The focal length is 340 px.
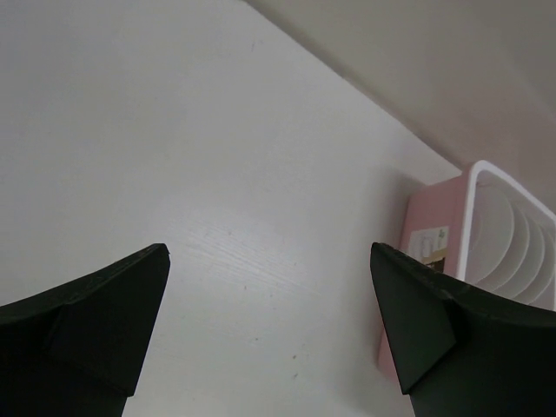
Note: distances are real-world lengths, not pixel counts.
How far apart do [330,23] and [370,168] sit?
25.6 cm

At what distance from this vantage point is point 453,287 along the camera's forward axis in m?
0.092

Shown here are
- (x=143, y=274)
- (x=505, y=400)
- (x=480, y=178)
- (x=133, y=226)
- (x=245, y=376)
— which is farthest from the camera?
(x=480, y=178)

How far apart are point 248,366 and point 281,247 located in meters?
0.172

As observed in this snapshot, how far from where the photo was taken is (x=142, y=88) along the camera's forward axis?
1.444 feet

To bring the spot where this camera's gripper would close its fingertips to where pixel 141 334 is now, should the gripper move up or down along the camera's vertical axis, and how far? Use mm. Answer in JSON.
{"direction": "down", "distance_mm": 27}

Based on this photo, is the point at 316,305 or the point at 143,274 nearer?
the point at 143,274

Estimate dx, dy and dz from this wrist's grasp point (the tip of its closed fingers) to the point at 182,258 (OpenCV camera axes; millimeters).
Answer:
(-120, 41, 286)

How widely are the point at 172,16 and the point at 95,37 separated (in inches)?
4.47

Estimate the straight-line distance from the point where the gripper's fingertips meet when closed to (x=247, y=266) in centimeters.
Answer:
33.9

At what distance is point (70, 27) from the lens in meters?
0.407

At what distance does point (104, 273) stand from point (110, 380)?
32mm

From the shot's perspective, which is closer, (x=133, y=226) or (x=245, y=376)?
(x=133, y=226)

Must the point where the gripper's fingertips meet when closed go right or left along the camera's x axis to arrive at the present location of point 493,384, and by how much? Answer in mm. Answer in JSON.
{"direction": "right", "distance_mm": 48}

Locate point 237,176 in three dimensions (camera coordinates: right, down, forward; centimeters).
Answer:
(-6.2, -5.3, 49.2)

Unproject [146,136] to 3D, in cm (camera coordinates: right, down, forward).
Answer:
(-17.2, -9.8, 43.4)

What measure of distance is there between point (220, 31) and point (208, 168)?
21.6cm

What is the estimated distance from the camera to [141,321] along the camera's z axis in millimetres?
122

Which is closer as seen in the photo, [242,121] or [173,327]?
[173,327]

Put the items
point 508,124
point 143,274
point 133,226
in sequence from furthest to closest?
point 508,124
point 133,226
point 143,274

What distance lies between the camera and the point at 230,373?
449mm

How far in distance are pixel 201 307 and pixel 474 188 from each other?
454 millimetres

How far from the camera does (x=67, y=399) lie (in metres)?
0.081

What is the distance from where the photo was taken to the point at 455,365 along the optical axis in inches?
3.11

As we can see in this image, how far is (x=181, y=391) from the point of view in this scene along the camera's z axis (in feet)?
1.359

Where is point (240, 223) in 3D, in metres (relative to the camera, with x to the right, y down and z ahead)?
(-0.057, 0.015, 0.483)

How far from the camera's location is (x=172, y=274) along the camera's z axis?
0.426 m
